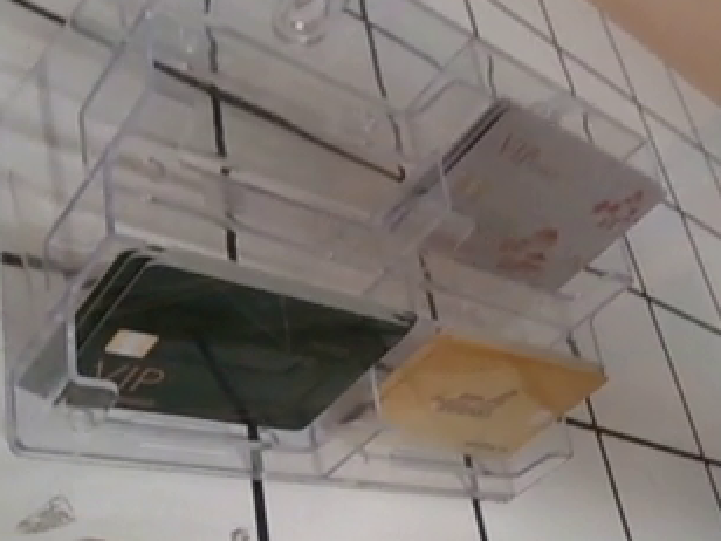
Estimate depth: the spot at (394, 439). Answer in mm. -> It's roughly 314mm from the lens.
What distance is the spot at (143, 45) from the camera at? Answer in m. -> Roughly 0.329m.
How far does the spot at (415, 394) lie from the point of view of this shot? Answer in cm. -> It's 28.8cm away.
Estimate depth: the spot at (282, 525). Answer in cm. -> Roughly 26.2cm from the viewpoint.
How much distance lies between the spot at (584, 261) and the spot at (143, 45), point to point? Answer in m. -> Best guess: 0.173m.
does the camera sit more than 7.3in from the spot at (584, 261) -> yes
